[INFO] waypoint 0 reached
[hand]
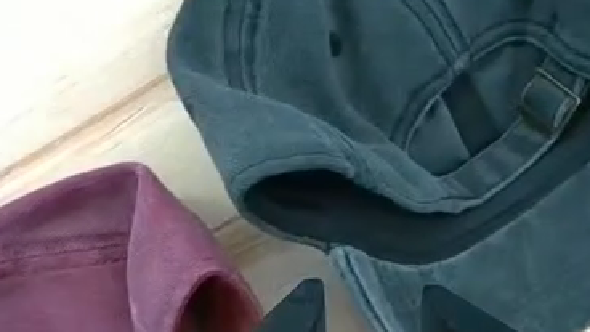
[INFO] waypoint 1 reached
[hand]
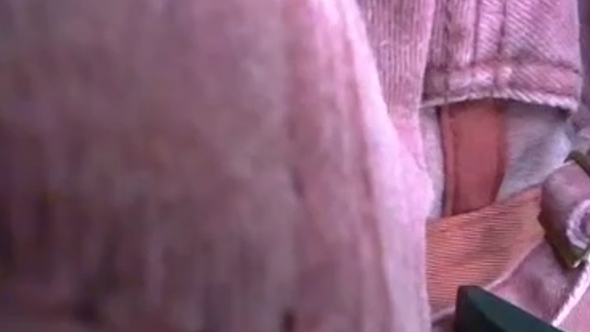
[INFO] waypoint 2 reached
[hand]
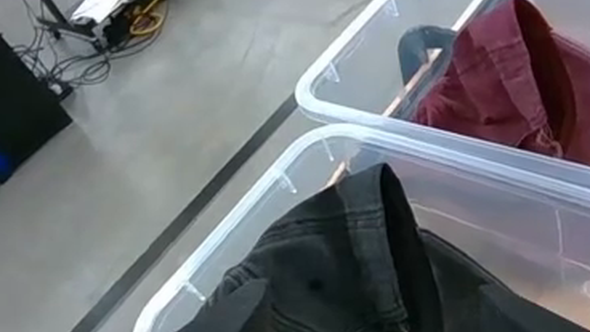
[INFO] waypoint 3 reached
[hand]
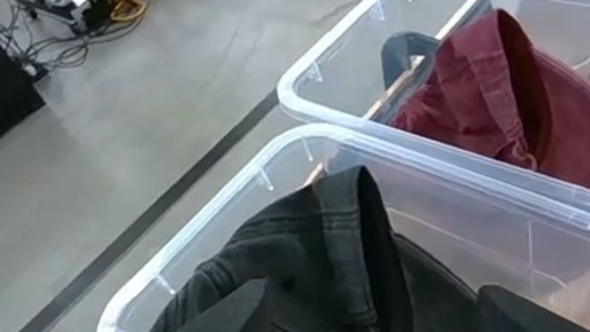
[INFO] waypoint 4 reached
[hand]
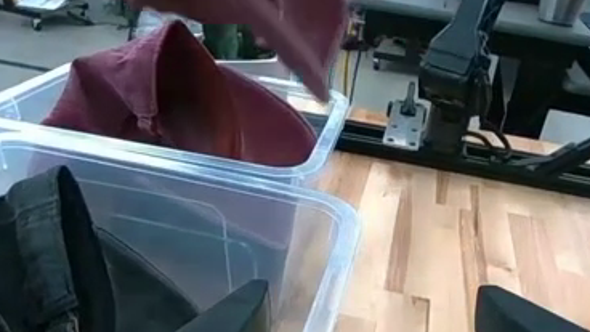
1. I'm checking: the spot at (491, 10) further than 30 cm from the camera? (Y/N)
Y
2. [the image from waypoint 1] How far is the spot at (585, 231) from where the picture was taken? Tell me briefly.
The camera is 11.4 cm from the spot at (585, 231).
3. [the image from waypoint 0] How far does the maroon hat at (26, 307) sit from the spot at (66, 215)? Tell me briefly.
About 3.2 cm apart.
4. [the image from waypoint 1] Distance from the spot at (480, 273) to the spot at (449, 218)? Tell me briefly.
About 1.6 cm.
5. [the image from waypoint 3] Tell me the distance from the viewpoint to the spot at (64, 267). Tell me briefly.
Roughly 178.8 cm.
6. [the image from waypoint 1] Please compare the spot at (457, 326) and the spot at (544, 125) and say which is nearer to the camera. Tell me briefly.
The spot at (457, 326) is closer to the camera.
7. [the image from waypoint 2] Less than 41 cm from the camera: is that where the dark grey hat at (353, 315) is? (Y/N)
Y
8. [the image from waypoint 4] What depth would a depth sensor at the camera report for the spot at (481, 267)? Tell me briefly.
I'd say 51.3 cm.
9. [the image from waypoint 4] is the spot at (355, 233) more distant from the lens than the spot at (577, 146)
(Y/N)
N
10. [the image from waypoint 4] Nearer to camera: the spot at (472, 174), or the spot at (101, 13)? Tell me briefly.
It looks like the spot at (472, 174) is nearer.
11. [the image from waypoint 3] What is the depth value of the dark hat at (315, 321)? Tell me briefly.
Looks like 31.9 cm.
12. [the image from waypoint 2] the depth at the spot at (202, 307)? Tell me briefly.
It's about 28.1 cm away.
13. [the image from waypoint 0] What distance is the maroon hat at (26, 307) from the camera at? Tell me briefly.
17.1 cm.
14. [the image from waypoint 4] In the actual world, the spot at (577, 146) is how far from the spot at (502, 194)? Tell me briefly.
approx 12.1 cm
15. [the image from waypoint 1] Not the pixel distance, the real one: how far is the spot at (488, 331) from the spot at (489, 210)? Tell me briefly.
Somewhere around 4.0 cm.
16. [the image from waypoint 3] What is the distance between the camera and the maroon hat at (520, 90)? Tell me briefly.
37.2 cm from the camera.
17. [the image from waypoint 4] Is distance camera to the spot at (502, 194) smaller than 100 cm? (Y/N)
Y
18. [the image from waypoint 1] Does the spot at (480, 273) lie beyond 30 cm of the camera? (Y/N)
N
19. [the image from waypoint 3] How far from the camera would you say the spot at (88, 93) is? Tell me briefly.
Somewhere near 254.5 cm.
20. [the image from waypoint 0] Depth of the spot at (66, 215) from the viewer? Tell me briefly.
About 17.5 cm.
